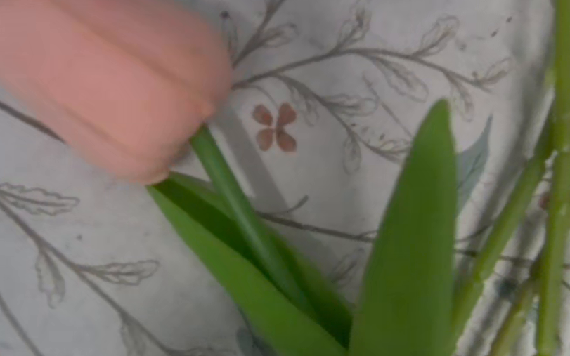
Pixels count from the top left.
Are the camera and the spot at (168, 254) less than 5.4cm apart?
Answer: no
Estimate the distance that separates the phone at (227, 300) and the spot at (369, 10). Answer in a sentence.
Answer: I can't tell, because I don't see any phone.
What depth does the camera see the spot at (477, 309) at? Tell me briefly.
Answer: 12.5cm, roughly.
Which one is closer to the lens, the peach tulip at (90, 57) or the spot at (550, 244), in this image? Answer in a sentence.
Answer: It's the peach tulip at (90, 57).
